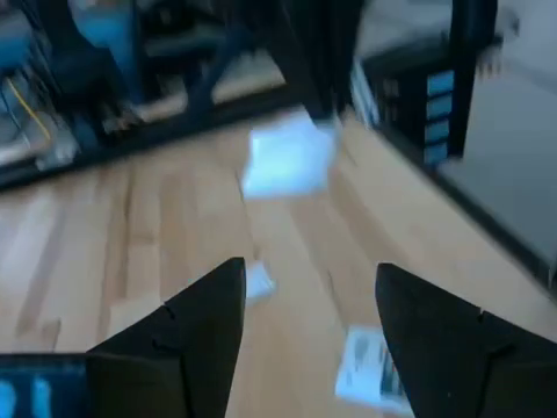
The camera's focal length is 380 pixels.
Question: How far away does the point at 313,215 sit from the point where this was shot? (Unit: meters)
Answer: about 0.366 meters

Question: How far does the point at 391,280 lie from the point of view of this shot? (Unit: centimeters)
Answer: about 9.4 centimeters

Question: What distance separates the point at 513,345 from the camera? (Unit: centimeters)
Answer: about 6.2 centimeters

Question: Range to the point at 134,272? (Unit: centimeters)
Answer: about 35.1 centimeters

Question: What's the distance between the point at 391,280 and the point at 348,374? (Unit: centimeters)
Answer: about 16.8 centimeters

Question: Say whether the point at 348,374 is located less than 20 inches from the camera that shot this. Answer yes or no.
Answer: yes

